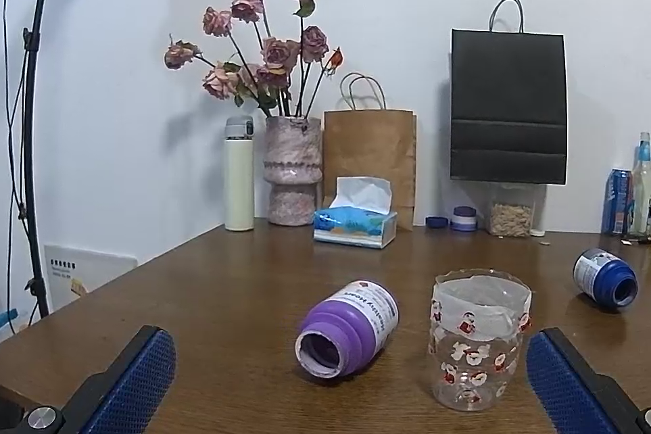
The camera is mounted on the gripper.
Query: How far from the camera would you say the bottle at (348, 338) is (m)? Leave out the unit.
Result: 0.300
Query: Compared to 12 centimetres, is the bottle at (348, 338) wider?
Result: No.
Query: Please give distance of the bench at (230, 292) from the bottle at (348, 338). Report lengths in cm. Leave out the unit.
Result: 24.6
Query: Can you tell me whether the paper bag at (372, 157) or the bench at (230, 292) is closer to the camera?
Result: bench
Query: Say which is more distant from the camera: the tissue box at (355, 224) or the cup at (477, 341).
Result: tissue box
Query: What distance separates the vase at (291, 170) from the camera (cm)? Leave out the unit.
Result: 87.7
